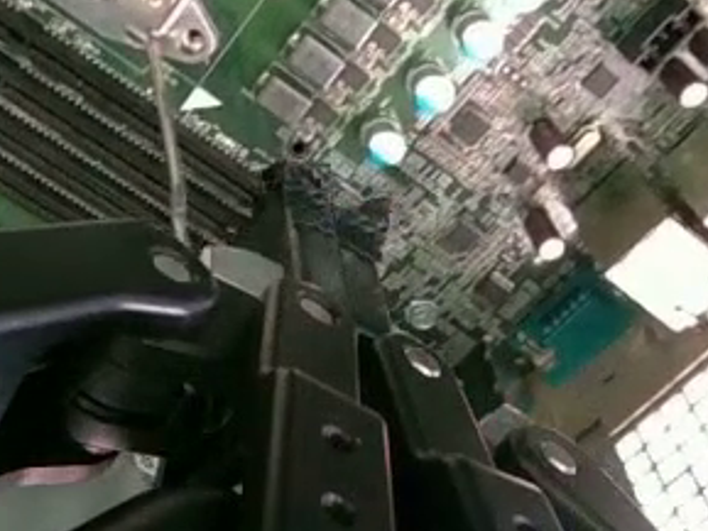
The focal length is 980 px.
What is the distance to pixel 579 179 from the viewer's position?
8.71 inches

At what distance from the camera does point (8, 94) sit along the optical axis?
0.20 metres

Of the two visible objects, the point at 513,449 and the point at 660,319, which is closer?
the point at 513,449

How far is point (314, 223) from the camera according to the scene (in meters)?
0.15

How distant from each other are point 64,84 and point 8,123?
0.051ft

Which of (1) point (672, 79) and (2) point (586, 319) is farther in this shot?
(2) point (586, 319)

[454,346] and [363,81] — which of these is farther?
[454,346]

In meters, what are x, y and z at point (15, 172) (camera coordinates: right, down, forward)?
(-0.075, -0.021, 0.209)

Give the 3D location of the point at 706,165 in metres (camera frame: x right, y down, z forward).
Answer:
(0.071, -0.020, 0.207)

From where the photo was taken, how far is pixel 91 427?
10.5 cm

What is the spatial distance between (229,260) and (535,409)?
0.12m

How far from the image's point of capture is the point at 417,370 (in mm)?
122

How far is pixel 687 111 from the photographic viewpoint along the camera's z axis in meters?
0.21

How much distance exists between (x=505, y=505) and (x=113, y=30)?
138 millimetres

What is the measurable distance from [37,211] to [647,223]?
0.425 feet

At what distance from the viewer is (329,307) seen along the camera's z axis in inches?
4.84

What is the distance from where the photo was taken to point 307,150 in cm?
21.3

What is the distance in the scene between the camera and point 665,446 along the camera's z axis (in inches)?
7.88

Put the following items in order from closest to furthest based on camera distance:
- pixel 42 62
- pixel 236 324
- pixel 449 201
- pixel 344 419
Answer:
1. pixel 344 419
2. pixel 236 324
3. pixel 42 62
4. pixel 449 201

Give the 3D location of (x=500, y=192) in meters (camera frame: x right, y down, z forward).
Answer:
(0.032, -0.016, 0.221)

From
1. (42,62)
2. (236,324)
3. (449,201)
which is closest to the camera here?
(236,324)

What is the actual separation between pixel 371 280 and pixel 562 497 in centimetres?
4.5
